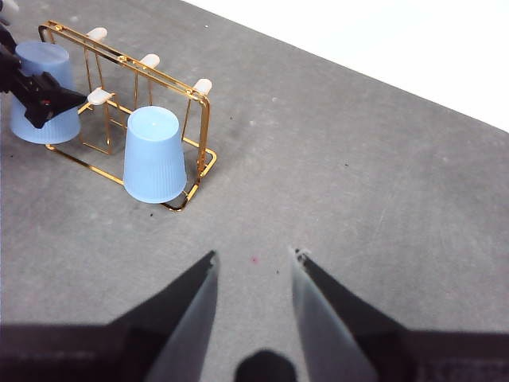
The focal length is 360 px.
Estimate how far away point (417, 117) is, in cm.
76.7
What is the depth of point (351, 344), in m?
0.078
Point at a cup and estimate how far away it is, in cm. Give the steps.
Pixel: (154, 169)
Edges: (155, 106), (155, 202)
Size in the image = 202 − 106 = 96 px
Physical size ≈ 12.3 cm
Distance = focal length × physical size / size in the image = 360 × 12.3 / 96 = 46.1 cm
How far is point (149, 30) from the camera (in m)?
0.724
